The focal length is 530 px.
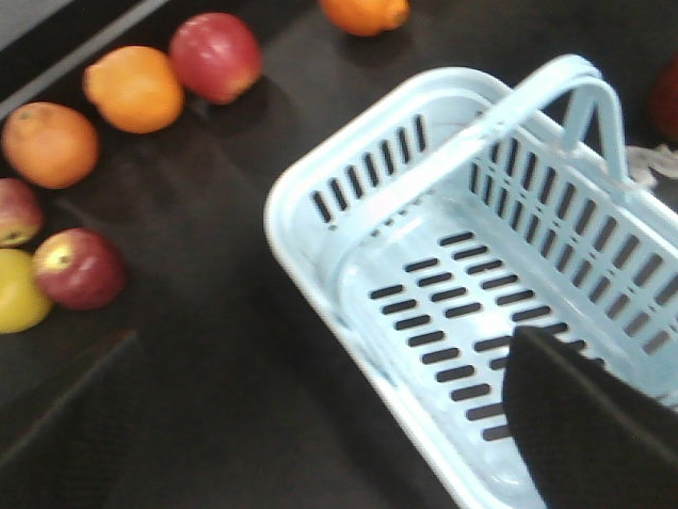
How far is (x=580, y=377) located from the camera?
0.094m

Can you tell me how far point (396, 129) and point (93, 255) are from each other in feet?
0.979

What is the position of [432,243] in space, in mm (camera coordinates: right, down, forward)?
(84, -10, 477)

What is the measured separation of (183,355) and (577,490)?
0.438m

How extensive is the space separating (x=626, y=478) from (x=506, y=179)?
349 millimetres

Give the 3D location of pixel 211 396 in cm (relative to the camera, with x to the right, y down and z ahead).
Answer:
(-11.1, 12.3, 46.7)

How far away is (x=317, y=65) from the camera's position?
1.959 ft

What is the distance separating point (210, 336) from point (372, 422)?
6.57 inches

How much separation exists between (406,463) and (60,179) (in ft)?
1.468

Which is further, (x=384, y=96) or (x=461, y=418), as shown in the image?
(x=384, y=96)

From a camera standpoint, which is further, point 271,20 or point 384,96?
point 271,20

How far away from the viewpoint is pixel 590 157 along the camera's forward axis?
32.0 centimetres

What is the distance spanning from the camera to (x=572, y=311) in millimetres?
431

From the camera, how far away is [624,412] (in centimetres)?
8.3

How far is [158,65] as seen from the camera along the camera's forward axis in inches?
21.62

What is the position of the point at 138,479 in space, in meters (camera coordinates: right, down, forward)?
(-0.168, 0.188, 0.451)

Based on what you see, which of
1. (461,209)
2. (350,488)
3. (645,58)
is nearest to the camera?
(350,488)

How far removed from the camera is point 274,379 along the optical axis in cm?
46.1

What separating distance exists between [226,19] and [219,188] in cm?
17.3

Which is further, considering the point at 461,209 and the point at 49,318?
the point at 49,318

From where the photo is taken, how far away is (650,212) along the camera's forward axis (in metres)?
0.308

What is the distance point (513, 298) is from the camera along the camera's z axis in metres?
0.447

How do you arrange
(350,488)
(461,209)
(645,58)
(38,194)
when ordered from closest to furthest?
(350,488), (461,209), (645,58), (38,194)
